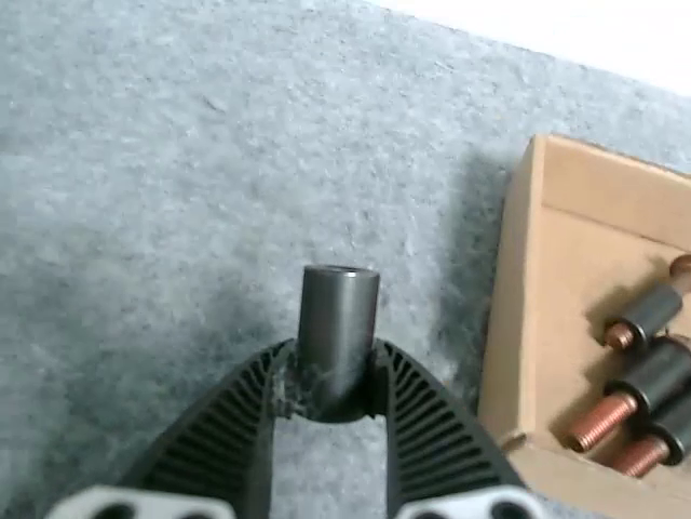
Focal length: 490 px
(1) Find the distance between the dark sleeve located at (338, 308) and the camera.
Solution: Approximately 11.1 cm.
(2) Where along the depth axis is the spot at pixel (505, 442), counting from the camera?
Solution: Roughly 14.9 cm.
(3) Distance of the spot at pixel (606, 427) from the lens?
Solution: Somewhere near 18.0 cm.
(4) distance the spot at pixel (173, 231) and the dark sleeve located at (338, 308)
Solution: Approximately 12.5 cm.
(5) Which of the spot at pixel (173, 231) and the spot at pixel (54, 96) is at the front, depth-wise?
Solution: the spot at pixel (173, 231)
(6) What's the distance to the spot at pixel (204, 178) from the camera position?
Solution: Looks like 23.2 cm.
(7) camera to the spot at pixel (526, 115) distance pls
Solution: 32.3 cm.
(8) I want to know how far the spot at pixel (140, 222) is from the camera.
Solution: Close to 20.9 cm.
